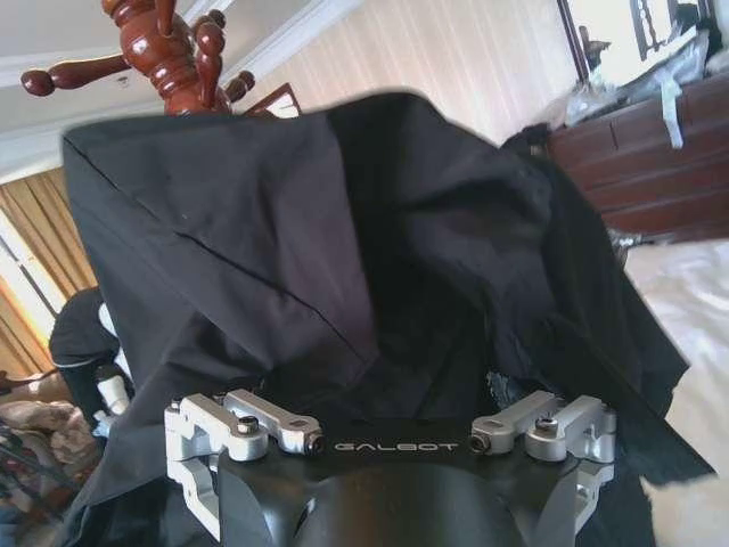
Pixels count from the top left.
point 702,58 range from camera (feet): 7.3
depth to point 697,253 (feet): 4.2
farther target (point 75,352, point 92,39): point 92,39
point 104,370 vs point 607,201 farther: point 607,201
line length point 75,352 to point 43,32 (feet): 5.8
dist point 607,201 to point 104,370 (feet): 9.8
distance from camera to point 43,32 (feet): 8.1
